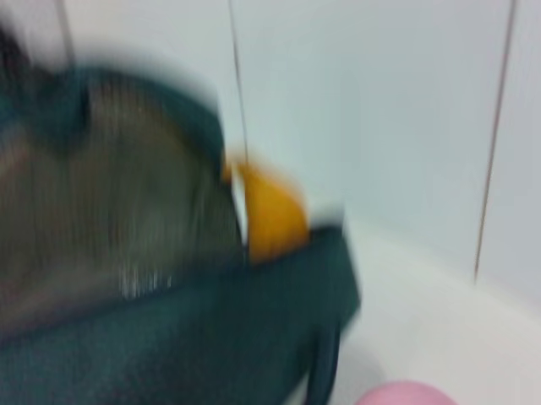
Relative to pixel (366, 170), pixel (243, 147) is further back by 16.5 cm.
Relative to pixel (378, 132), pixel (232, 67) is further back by 13.7 cm.
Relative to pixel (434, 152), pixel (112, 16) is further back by 39.0 cm.
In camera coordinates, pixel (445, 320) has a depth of 43.8 cm.
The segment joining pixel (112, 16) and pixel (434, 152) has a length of 61.8 cm.
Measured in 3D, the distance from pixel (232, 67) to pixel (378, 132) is 22.6 cm.
